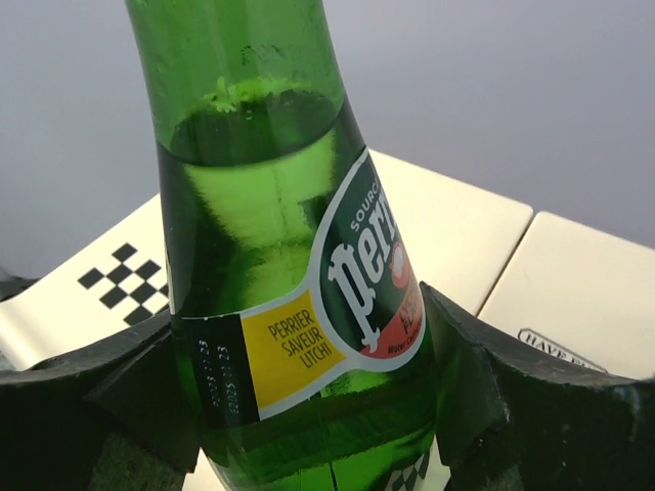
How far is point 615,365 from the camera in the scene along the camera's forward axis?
0.599 ft

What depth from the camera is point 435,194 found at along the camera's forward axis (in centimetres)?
26.5

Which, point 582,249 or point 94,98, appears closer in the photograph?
point 582,249

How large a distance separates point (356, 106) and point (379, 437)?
0.32m

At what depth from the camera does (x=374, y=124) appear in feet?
1.23

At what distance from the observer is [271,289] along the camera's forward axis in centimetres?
8.0

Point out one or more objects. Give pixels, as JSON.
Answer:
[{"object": "green glass bottle", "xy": [266, 235]}]

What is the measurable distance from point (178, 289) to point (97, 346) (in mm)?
24

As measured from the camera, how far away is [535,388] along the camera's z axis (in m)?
0.06

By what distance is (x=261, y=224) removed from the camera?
0.257 ft

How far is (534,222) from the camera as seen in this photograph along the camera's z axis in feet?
0.80

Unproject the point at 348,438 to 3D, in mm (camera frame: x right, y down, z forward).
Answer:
(3, 44, 91)

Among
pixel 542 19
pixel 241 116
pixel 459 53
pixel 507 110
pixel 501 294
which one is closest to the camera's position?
pixel 241 116

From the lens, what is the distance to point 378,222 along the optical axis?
0.09m

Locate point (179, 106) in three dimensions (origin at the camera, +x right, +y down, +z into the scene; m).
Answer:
(-0.029, -0.026, 0.075)

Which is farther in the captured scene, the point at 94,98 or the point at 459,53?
the point at 94,98

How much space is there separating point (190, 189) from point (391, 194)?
0.20 m

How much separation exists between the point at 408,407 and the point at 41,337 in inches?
8.55
